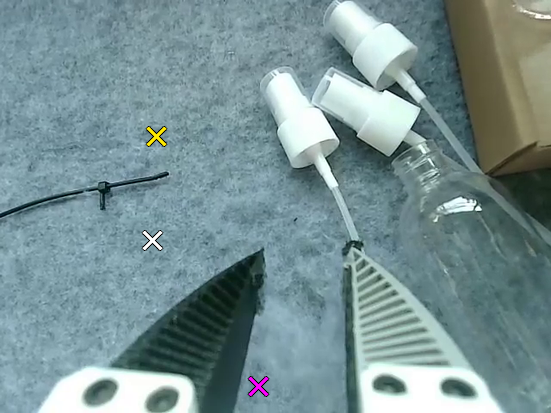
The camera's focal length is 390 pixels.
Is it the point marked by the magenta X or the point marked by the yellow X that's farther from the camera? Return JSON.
{"answer": "point marked by the yellow X"}
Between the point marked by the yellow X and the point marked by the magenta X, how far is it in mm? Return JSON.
{"answer_mm": 129}
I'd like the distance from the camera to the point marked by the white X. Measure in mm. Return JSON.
{"answer_mm": 189}
